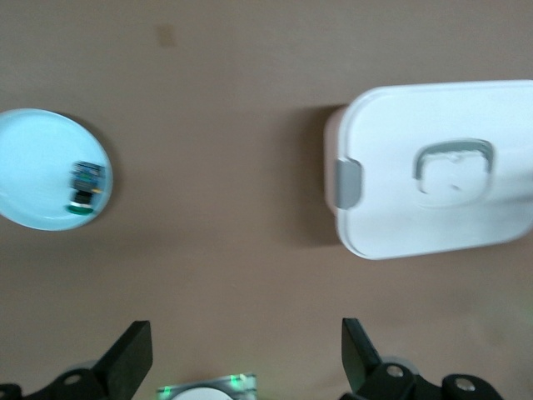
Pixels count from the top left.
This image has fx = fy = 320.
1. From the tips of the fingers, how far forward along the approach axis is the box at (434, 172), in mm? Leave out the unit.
295
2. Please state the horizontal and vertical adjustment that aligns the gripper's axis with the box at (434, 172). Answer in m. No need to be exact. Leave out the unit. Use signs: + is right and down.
[+0.24, -0.08]
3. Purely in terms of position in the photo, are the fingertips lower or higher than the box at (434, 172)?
lower
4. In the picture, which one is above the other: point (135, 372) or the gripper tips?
the gripper tips
